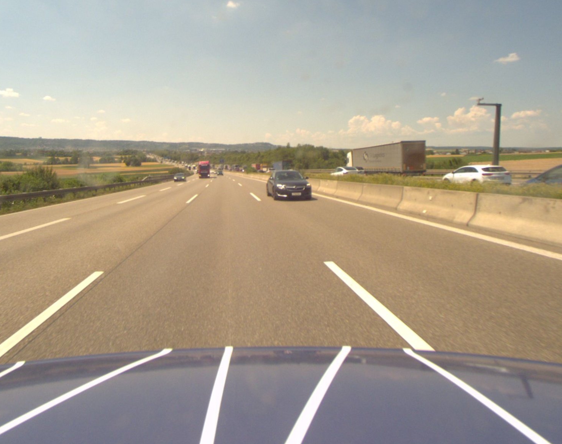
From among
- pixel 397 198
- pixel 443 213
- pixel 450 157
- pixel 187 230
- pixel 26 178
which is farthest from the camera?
pixel 450 157

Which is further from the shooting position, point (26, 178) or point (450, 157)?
point (450, 157)

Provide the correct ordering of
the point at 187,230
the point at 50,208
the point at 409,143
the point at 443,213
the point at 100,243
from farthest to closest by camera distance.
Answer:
the point at 409,143, the point at 50,208, the point at 443,213, the point at 187,230, the point at 100,243

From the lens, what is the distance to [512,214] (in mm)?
8110

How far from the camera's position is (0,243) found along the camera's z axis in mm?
8016

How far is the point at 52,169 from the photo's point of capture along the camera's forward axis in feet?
82.6

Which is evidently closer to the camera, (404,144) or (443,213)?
(443,213)

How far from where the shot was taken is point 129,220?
38.5ft

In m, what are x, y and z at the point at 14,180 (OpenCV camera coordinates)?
(-17.48, -2.59, 20.26)

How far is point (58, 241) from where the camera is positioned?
27.0 feet

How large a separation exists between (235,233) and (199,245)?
1564 mm

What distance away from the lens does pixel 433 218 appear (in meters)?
10.6

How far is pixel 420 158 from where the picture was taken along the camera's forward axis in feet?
122

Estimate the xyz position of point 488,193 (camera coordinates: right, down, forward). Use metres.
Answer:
(5.21, -0.80, 9.80)

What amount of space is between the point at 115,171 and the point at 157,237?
127 feet

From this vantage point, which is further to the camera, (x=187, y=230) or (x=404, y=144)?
(x=404, y=144)

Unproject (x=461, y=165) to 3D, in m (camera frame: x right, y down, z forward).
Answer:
(21.67, -7.22, 45.97)

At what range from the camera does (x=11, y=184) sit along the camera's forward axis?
787 inches

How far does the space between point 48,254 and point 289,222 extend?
648 cm

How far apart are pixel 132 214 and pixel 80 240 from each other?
499 centimetres

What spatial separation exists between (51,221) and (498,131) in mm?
41886

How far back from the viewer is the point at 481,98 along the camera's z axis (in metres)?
37.8

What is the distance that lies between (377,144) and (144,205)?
3235 cm
